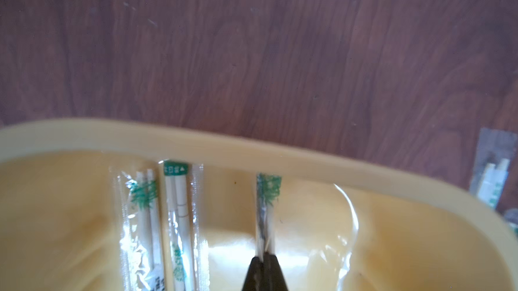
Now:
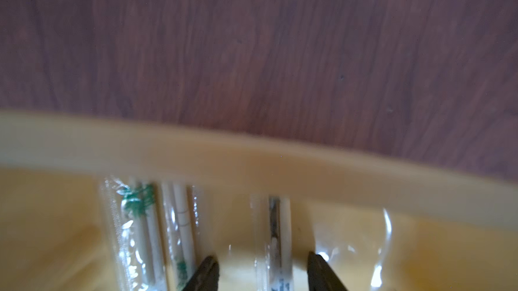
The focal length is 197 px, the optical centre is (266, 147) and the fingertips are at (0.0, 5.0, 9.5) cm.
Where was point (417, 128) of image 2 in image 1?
[375, 139]
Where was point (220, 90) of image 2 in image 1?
[217, 103]
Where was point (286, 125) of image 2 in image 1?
[271, 133]
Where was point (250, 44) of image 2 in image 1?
[243, 67]
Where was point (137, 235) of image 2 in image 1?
[141, 225]
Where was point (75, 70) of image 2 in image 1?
[94, 82]
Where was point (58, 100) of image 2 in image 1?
[76, 106]
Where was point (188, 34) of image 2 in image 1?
[192, 57]
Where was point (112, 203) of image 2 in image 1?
[122, 196]
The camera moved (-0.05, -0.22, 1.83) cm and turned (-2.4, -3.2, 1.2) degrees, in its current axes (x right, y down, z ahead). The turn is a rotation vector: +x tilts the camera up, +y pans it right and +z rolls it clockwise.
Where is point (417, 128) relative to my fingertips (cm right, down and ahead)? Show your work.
In image 1: (375, 139)
Lens distortion: small
Without the rotation = (375, 139) rotated by (2.4, 3.2, -1.2) degrees = (390, 128)
Disparity in x = 390 - 417 = -27 px
Pixels from centre = 390 - 266 = 124 px
Depth = (focal length * move right - pixels from centre * move ahead) / disparity = (197 * (-0.05) - 124 * 1.83) / (-27) = (-9.85 - 226.92) / (-27) = -236.77 / (-27) = 8.8 cm
Right of the camera = (x - centre x) * depth / focal length = (417 - 266) * 8.8 / 197 = 6.7 cm
Down from the camera = (y - centre y) * depth / focal length = (128 - 147) * 8.8 / 197 = -0.8 cm
Offset = (right, down, depth) - fingertips = (6.7, -0.8, 8.8) - (0.0, 5.0, 9.5) = (6.7, -5.8, -0.7) cm
Is that point where the fingertips would close? no
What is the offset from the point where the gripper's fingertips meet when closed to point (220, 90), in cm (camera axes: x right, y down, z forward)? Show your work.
In image 1: (217, 103)
Lens distortion: small
Without the rotation = (217, 103) rotated by (2.4, 3.2, -1.2) degrees = (227, 96)
Disparity in x = 227 - 220 = 7 px, too small to triangulate
Depth ≈ 8.4 cm
Right of the camera = (x - centre x) * depth / focal length = (220 - 266) * 8.4 / 197 = -2.0 cm
Down from the camera = (y - centre y) * depth / focal length = (90 - 147) * 8.4 / 197 = -2.4 cm
Offset = (right, down, depth) - fingertips = (-2.0, -2.4, 8.4) - (0.0, 5.0, 9.5) = (-2.0, -7.4, -1.1) cm
Is that point where the fingertips would close? no
